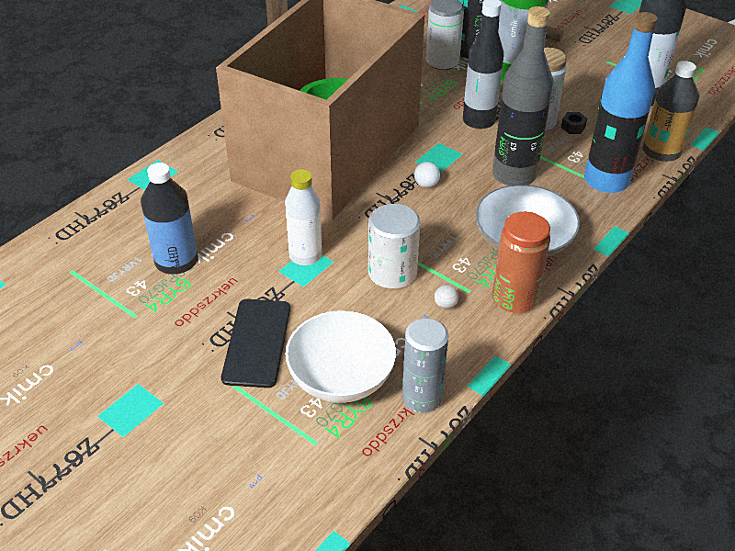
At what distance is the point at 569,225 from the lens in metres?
1.42

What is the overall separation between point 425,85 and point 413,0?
0.33 m

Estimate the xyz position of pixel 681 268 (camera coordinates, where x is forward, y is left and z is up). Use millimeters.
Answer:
(2275, -783, 17)

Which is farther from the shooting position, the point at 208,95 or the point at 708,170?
the point at 208,95

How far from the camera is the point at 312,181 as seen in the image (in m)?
1.43

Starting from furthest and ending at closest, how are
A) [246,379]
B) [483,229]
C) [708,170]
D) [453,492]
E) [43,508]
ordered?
[708,170]
[453,492]
[483,229]
[246,379]
[43,508]

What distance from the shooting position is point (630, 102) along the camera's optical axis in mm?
1388

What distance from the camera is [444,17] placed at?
169.1 centimetres

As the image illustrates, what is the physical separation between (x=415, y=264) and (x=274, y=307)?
0.22 meters

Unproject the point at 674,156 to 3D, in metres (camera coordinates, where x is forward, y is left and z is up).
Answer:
(1.571, -0.530, 0.205)

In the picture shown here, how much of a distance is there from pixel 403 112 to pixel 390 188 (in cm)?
14.4

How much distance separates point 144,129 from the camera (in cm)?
267.4

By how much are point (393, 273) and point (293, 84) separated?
445mm

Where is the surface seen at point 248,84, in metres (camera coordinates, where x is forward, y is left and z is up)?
(1.363, 0.178, 0.285)

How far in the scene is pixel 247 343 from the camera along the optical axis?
4.157 ft

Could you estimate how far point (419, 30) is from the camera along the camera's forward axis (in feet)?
4.90

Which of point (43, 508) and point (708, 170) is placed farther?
point (708, 170)

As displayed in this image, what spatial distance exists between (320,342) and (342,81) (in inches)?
19.55

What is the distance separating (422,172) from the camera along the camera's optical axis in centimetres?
149.2

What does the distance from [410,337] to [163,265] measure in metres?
0.45

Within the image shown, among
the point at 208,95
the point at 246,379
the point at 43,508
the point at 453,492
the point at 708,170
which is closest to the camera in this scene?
the point at 43,508

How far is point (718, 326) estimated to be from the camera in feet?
7.02
